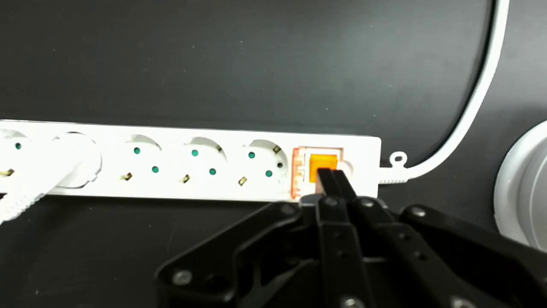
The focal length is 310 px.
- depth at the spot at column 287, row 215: 0.117 meters
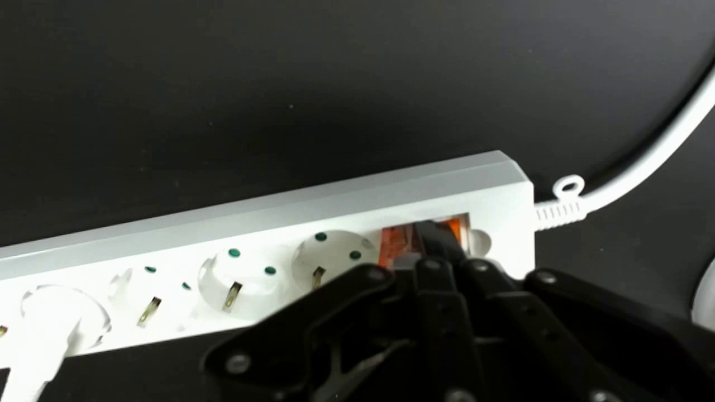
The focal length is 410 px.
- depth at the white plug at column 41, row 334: 0.193 meters
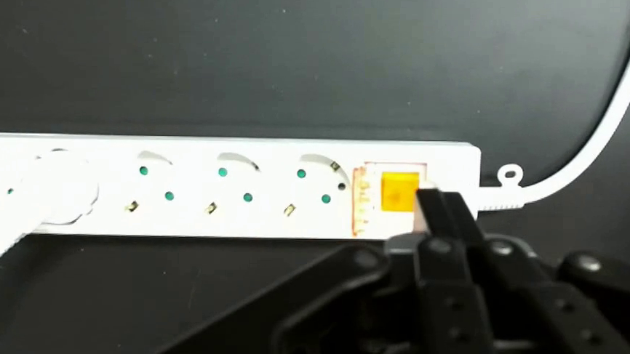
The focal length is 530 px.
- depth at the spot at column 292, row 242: 0.314 meters
